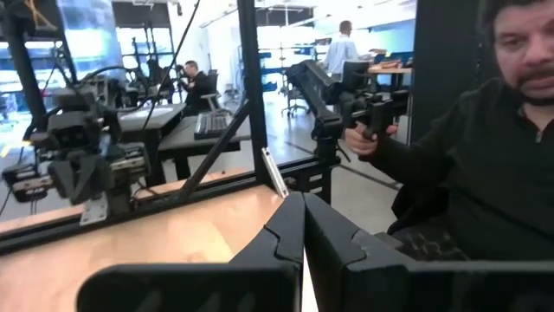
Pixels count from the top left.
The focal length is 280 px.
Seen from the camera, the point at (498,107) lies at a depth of 25.9 inches.
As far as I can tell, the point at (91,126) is 16.8 inches from the camera.
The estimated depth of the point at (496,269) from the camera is 1.4 inches.
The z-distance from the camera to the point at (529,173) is 22.9 inches.
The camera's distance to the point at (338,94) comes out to 29.9 inches.
